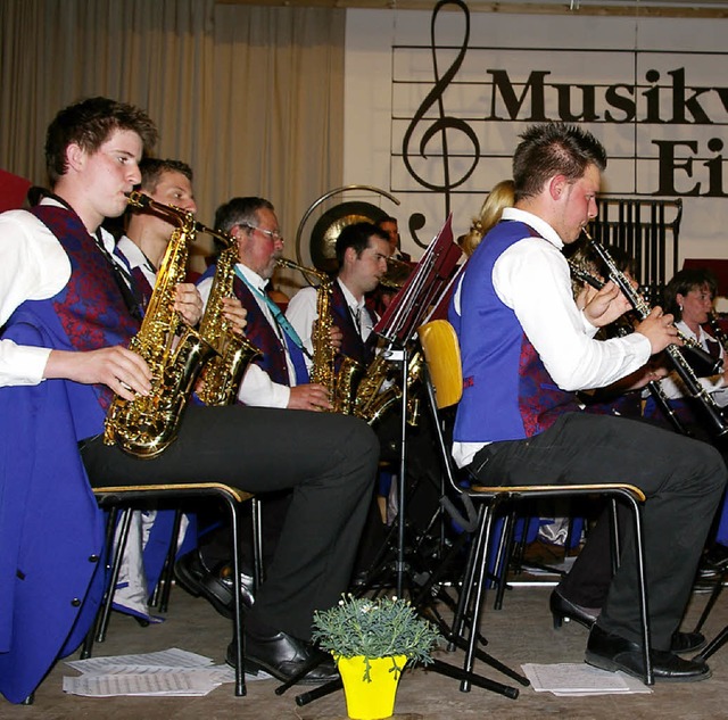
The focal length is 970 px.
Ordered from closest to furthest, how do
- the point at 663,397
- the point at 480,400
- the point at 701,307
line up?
the point at 480,400, the point at 663,397, the point at 701,307

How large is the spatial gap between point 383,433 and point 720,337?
65.3 inches

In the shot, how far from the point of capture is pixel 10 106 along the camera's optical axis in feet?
25.5

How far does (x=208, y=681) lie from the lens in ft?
8.41

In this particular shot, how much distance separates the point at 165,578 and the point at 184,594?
325 millimetres

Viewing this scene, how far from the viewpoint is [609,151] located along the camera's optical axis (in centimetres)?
784

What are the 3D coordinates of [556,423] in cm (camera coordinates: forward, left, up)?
(263, -52, -17)

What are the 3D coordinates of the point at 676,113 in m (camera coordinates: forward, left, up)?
(7.85, -2.53, 2.00)

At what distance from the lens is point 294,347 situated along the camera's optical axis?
4.21m

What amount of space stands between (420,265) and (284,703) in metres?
1.27

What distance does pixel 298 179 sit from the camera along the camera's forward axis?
782 centimetres

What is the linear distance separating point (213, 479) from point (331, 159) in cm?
571

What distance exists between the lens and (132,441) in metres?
2.43

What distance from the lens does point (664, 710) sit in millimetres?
2338

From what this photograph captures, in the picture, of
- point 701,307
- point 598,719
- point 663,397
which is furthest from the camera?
point 701,307

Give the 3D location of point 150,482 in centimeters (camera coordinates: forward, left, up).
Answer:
(247, 54, -31)

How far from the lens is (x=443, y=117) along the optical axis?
25.8 ft

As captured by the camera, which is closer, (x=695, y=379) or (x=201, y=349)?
(x=201, y=349)

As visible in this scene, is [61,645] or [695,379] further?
[695,379]

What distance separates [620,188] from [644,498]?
18.9ft

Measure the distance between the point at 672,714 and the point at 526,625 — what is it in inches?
39.2

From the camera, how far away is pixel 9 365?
2295 mm

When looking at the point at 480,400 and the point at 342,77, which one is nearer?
the point at 480,400
